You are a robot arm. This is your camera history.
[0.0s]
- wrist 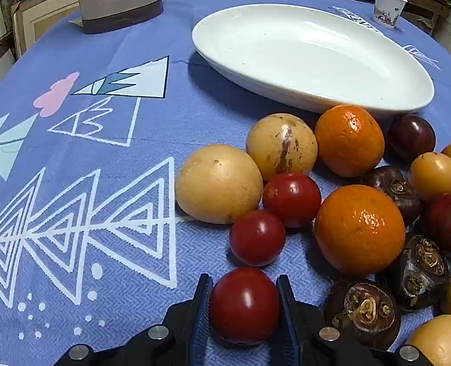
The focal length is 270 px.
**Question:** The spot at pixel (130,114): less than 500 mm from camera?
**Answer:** yep

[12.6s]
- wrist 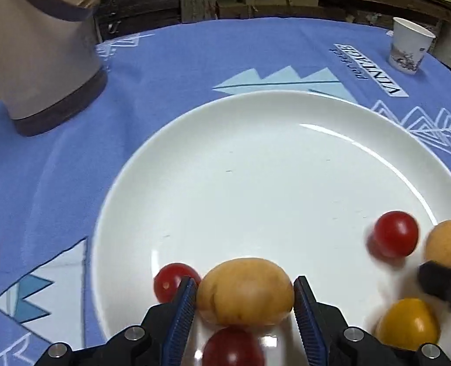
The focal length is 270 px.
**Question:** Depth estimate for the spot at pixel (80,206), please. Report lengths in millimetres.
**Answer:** 202

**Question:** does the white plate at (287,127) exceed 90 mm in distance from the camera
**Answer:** yep

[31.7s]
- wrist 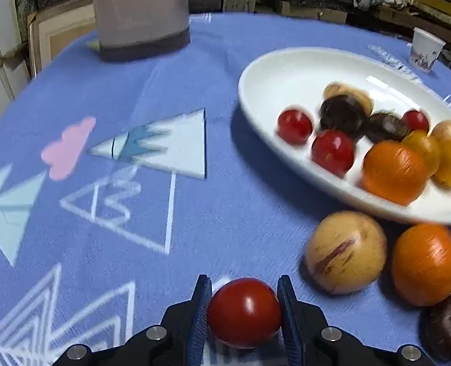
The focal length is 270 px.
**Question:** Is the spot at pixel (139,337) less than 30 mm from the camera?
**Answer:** nope

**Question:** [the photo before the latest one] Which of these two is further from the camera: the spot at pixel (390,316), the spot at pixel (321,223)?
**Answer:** spot at pixel (321,223)

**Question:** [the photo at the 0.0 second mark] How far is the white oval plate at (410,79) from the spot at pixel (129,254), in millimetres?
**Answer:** 319

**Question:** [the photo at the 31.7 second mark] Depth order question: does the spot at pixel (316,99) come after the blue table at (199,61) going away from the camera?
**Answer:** nope

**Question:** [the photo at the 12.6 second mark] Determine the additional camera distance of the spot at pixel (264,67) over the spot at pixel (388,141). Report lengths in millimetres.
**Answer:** 137

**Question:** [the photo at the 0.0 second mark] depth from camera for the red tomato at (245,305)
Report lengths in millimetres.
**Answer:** 95

